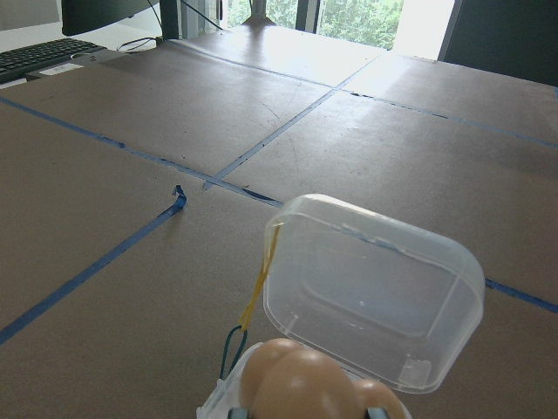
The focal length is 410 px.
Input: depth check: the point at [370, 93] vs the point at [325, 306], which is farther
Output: That's the point at [370, 93].
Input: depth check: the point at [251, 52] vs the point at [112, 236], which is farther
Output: That's the point at [251, 52].
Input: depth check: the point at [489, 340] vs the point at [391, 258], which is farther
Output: That's the point at [489, 340].
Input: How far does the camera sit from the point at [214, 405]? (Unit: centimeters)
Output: About 20.9 cm.
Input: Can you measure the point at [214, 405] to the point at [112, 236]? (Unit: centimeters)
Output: That's roughly 21.1 cm.
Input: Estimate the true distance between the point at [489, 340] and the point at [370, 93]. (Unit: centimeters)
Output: Around 55.7 cm.
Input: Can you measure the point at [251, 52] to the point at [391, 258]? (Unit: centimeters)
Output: Around 81.7 cm.
